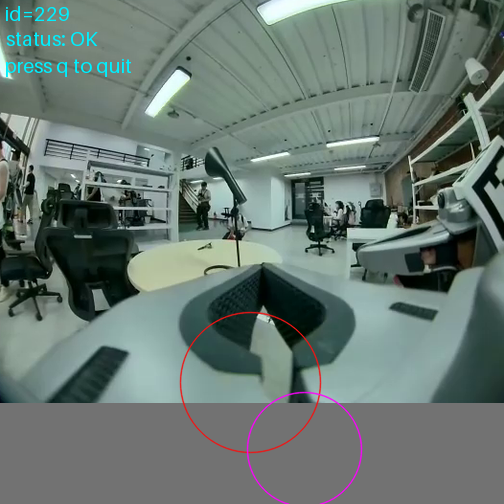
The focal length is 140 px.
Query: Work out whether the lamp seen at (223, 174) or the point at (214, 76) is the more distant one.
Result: point at (214, 76)
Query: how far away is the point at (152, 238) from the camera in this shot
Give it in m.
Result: 3.55
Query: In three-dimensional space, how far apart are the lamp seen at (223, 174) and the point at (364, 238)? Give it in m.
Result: 1.53
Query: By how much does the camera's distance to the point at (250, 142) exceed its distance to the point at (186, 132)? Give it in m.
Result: 0.73
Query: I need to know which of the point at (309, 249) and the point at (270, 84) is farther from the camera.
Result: point at (309, 249)
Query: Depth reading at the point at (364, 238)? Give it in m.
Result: 1.26
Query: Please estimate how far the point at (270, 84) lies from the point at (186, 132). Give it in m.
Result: 2.51
